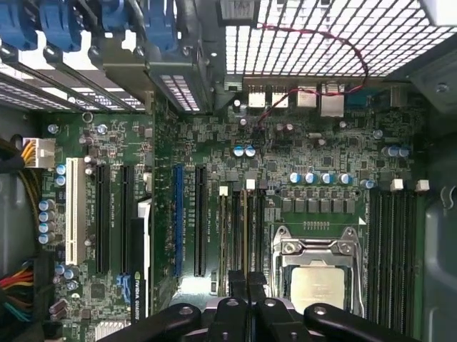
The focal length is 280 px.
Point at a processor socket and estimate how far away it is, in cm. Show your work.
Location: (321, 281)
Endpoints: (271, 270), (362, 271)
Apparent span = √((362 − 271)² + (271 − 270)²) = 91 px
Real span ≈ 7.4 cm
Distance from the camera = focal length × real span ÷ apparent span = 280 × 7.4 ÷ 91 = 22.8 cm
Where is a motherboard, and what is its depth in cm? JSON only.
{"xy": [321, 142], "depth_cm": 22.3}
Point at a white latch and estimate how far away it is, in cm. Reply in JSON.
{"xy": [250, 184], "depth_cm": 21.6}
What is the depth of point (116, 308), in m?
0.237
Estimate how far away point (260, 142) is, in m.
0.234
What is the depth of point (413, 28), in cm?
12.9
